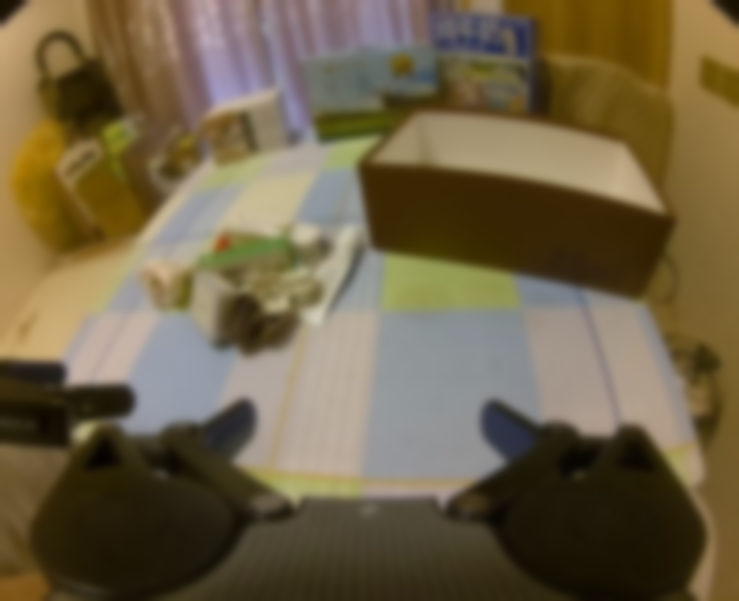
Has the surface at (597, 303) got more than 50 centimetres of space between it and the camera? no
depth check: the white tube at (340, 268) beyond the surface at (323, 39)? no
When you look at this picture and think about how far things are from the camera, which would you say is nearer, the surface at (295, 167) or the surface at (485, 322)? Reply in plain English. Going with the surface at (485, 322).
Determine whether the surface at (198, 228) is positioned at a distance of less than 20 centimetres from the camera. no
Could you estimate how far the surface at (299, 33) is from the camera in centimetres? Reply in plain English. Maybe 116 centimetres.
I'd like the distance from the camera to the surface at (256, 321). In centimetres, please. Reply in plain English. 33 centimetres or so.
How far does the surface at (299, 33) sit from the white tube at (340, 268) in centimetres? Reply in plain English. 151 centimetres
